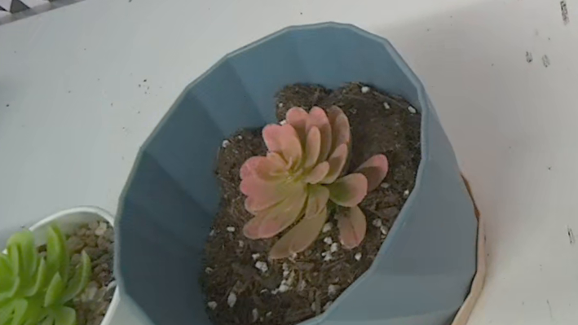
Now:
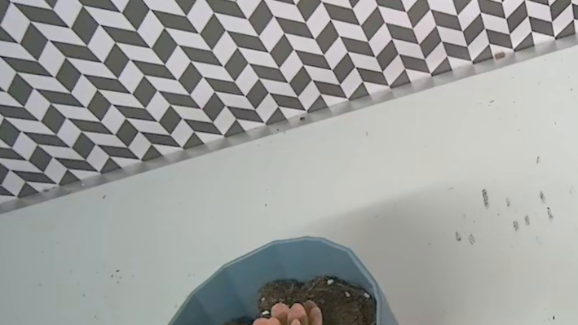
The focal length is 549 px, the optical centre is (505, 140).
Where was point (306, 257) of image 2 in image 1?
[332, 52]
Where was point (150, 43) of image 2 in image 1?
out of view
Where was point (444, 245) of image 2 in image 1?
[512, 67]
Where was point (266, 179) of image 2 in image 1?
out of view
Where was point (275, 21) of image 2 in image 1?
out of view
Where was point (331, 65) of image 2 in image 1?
out of view
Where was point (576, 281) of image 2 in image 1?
out of view
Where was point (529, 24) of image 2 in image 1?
out of view
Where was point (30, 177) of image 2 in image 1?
out of view
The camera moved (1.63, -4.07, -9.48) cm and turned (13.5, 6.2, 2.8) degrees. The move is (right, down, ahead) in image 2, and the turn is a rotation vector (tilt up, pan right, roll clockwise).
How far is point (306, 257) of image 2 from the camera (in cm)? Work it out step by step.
In image 1: (332, 52)
Lens distortion: small, but non-square pixels can throw off triangulation
Estimated depth ≈ 33.3 cm
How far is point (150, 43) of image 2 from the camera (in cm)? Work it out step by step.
In image 1: out of view, so can't triangulate
Estimated depth ≈ 53.4 cm
